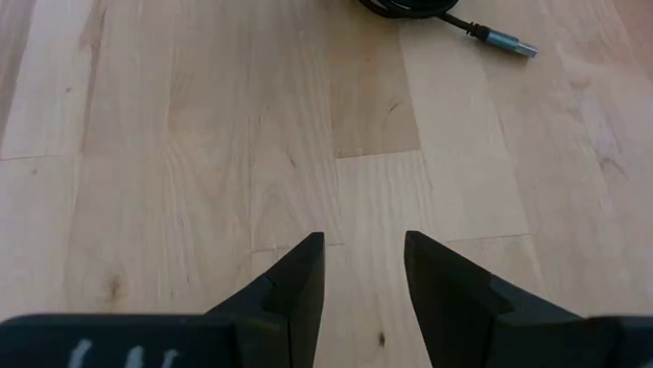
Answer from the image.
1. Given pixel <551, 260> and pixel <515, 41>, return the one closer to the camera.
Pixel <551, 260> is closest.
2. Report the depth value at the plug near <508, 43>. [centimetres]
About 19.4 centimetres from the camera.
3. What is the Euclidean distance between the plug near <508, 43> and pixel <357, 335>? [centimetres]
Best guess: 18.0 centimetres.
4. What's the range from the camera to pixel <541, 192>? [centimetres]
17.1 centimetres or so.
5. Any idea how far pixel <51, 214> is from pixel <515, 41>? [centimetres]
Looks like 27.0 centimetres.
